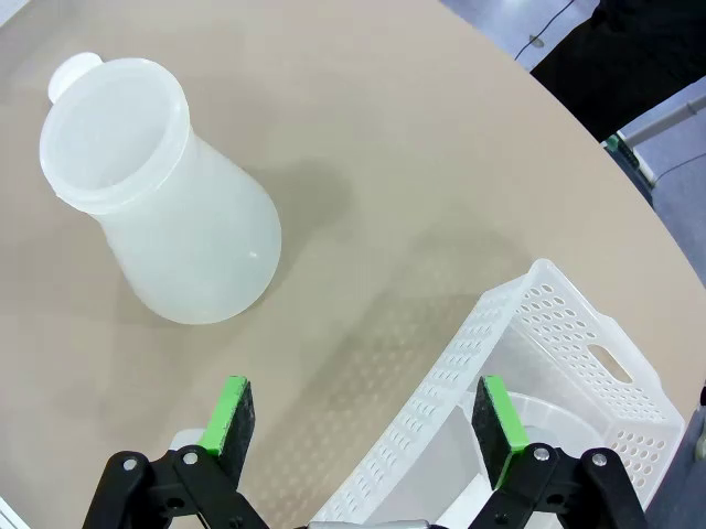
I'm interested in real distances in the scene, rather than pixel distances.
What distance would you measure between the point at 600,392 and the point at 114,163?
0.350 m

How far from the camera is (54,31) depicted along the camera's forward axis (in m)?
0.248

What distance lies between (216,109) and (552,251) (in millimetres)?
283

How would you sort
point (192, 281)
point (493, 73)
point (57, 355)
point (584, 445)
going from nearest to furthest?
point (192, 281)
point (57, 355)
point (584, 445)
point (493, 73)

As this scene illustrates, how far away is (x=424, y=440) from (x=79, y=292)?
241 mm

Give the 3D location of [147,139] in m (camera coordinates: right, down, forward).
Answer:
(-0.055, -0.035, 0.093)

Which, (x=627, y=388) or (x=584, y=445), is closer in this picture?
(x=627, y=388)

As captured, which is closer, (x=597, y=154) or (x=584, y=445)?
(x=584, y=445)

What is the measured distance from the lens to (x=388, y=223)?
277 millimetres

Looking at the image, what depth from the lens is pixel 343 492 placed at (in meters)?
0.233

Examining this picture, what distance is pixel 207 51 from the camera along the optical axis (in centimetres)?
27.0

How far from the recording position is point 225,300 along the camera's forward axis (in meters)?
0.221

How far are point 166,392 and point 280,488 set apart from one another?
100 mm

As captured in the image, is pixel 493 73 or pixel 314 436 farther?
pixel 493 73

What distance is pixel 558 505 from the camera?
80 mm

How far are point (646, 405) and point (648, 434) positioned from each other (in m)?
0.043

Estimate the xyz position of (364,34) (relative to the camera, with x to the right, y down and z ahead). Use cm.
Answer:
(0.9, -19.7, 29.5)

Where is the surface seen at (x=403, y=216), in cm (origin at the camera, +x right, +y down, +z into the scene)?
(3.4, -3.8, 27.9)

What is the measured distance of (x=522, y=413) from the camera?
0.906 ft

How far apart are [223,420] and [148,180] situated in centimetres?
6.9

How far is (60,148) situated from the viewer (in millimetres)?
87

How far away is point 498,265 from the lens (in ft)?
0.947

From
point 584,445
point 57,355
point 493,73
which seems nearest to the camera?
point 57,355
